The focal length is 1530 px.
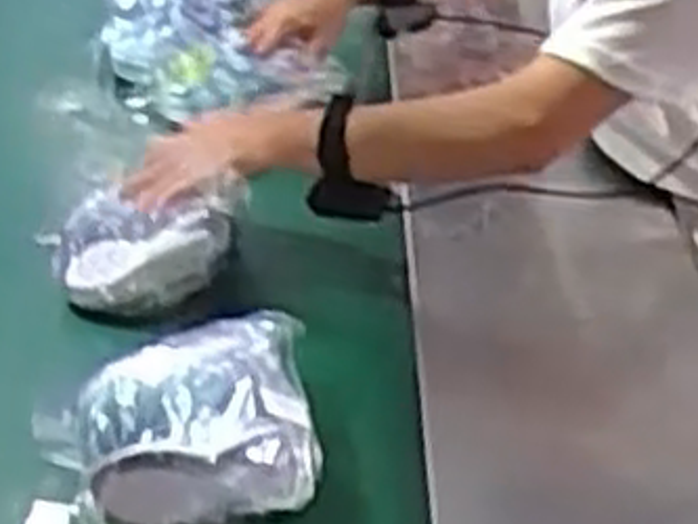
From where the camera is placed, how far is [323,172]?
134.8 centimetres

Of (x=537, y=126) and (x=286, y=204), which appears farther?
(x=286, y=204)

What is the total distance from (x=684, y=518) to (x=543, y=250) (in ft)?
0.867

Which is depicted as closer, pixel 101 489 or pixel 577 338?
pixel 101 489

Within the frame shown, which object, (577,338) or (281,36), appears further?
(281,36)

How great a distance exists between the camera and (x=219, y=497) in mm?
1083

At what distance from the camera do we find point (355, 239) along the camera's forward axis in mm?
1379

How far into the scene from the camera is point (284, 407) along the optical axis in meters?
1.101

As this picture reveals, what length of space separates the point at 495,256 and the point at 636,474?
22.8 cm

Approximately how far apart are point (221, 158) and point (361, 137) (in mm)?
128

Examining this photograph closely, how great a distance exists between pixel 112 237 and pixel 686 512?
552mm

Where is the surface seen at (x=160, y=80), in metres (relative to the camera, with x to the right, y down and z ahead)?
(-0.206, -0.198, 1.653)

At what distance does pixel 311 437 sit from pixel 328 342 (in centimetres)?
20.0

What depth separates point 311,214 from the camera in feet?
4.541

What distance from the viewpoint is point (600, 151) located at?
1385 millimetres

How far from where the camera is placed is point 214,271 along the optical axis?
53.91 inches

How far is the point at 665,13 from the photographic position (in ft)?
4.071

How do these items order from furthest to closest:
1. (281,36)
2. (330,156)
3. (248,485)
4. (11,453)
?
1. (281,36)
2. (330,156)
3. (11,453)
4. (248,485)

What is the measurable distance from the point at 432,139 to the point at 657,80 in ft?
0.640

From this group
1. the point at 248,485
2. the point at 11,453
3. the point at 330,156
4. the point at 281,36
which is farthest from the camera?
the point at 281,36

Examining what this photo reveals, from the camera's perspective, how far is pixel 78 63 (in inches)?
68.60

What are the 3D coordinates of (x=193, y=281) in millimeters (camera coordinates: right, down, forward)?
(-139, 18, 1365)

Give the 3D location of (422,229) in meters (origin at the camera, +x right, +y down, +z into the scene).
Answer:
(0.066, -0.029, 1.372)
